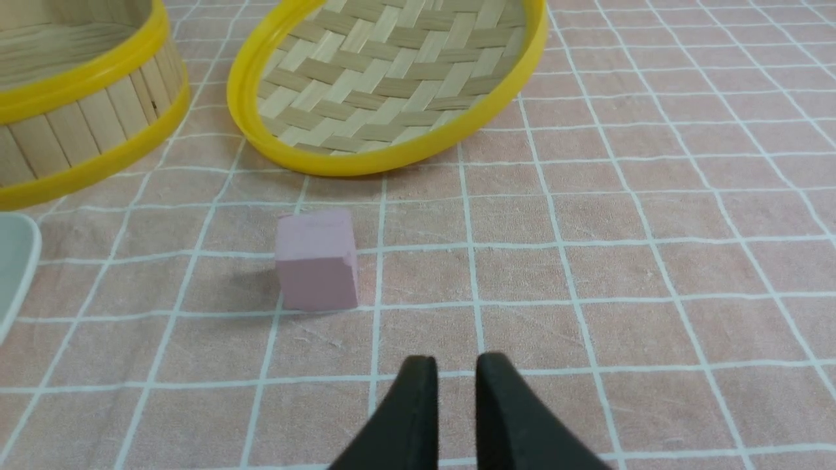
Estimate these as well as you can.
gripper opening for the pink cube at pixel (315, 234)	3.6 cm.
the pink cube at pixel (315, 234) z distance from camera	27.6 cm.
